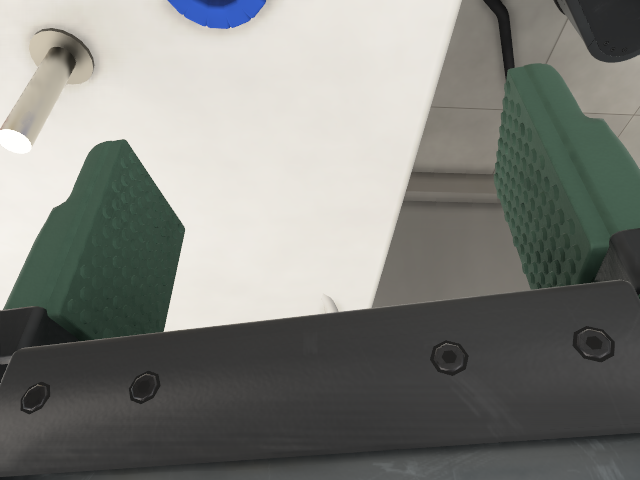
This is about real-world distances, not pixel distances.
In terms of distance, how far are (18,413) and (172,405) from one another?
25mm

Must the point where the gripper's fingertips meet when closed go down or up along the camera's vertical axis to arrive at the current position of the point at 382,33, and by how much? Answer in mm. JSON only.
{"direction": "up", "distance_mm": 103}

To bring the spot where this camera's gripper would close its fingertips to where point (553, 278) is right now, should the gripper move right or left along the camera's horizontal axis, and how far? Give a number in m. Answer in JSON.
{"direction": "right", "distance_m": 0.047}

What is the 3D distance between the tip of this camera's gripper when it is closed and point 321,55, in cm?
18.9

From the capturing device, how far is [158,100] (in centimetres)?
31.8

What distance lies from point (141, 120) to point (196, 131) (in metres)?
0.038

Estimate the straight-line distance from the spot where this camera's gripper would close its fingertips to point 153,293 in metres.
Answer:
0.057

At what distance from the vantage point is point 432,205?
1.372 metres

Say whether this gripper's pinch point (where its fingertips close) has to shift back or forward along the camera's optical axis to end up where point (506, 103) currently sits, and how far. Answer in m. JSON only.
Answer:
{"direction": "back", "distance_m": 0.018}

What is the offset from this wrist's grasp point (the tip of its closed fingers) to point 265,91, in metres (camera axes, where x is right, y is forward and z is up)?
(-0.036, 0.184, 0.077)

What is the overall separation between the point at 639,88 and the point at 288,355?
4.705 ft

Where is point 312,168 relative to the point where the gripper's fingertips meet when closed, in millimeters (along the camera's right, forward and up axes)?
(-6, 240, 35)

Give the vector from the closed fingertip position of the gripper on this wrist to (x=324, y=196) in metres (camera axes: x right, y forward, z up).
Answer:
(0.004, 0.266, 0.015)

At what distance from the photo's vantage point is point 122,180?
0.117m

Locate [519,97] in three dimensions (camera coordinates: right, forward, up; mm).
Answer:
(43, 102, 31)

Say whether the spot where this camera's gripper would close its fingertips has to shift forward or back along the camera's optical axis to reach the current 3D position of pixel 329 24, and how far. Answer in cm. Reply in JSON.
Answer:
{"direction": "forward", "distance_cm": 14.9}

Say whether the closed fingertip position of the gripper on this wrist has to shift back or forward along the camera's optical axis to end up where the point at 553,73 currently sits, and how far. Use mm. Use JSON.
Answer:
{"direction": "back", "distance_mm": 27}

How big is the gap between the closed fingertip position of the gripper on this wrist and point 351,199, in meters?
0.271

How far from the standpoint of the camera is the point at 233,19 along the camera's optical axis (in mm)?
260

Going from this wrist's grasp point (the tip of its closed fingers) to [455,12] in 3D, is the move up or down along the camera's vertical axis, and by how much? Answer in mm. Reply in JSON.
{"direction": "up", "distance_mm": 112}
